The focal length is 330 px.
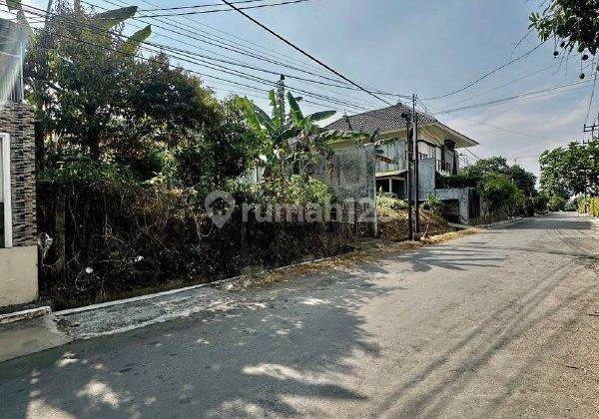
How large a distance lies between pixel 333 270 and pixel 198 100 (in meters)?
6.16

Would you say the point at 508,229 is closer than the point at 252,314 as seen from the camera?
No

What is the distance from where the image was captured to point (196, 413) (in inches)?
104

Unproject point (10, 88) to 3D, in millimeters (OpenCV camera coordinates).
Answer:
(-5125, -2151, 5832)

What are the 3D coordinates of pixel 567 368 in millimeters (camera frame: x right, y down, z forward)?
(2633, 1564, 3230)

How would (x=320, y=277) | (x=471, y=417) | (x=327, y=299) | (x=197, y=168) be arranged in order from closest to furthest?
(x=471, y=417) < (x=327, y=299) < (x=320, y=277) < (x=197, y=168)

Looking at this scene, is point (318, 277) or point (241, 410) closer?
point (241, 410)

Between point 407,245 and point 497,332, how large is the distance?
31.0 ft

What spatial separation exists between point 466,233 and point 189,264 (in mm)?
16551

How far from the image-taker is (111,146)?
9.52 meters

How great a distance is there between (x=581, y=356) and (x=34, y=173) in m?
8.30

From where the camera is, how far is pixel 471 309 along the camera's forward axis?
201 inches

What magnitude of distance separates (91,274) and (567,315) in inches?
309

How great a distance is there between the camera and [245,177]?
37.2 ft

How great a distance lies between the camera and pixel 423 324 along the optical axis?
453cm

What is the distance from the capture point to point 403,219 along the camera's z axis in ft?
58.2

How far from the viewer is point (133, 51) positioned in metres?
9.36

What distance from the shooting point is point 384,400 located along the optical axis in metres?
2.74

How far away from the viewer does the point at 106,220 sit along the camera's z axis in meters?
6.36

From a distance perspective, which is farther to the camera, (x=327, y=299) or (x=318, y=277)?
(x=318, y=277)

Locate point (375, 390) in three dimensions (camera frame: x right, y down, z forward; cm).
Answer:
(67, 159, 289)

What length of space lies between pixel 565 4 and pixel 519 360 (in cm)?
405

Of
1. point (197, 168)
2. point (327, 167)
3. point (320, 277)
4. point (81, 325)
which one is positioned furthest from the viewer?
point (327, 167)
